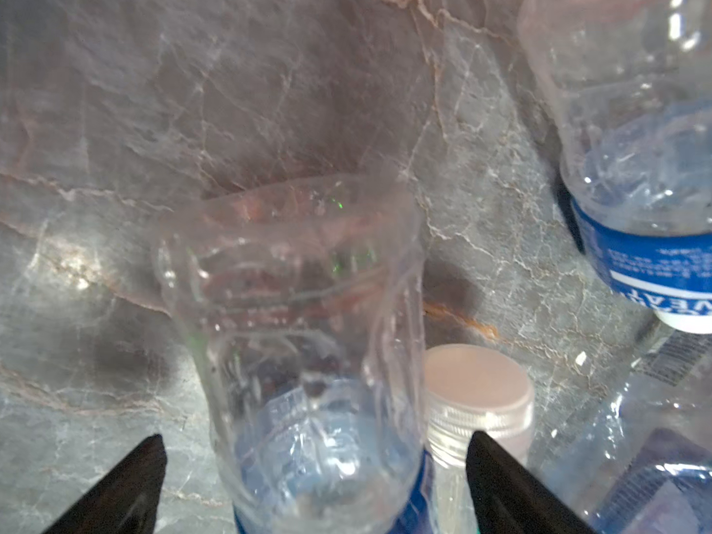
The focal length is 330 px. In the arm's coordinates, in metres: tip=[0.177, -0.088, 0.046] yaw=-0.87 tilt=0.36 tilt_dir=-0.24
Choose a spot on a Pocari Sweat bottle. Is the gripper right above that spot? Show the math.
Pocari Sweat bottle: pixel (673, 142)
Going straight down, the gripper lands at: (289, 376)
Offset right in the image ≈ 0.091 m
Offset up in the image ≈ 0.080 m
Image right, in the arm's axes = (cos(yaw), sin(yaw)) = (cos(-0.87), sin(-0.87)) = (0.645, -0.764)
Image up, in the arm's axes = (-sin(yaw), cos(yaw)) = (0.764, 0.645)
Move = offset right × image right + offset up × image up = 0.091 × (0.645, -0.764) + 0.080 × (0.764, 0.645) = (0.120, -0.018) m
Target = tip + move = (0.177, -0.088) + (0.120, -0.018) = (0.297, -0.106) m
Distance to move = √(0.120² + (-0.018)²) = 0.121 m
Lined up (within 0.02 m)? 0.121 ≥ 0.02, so no
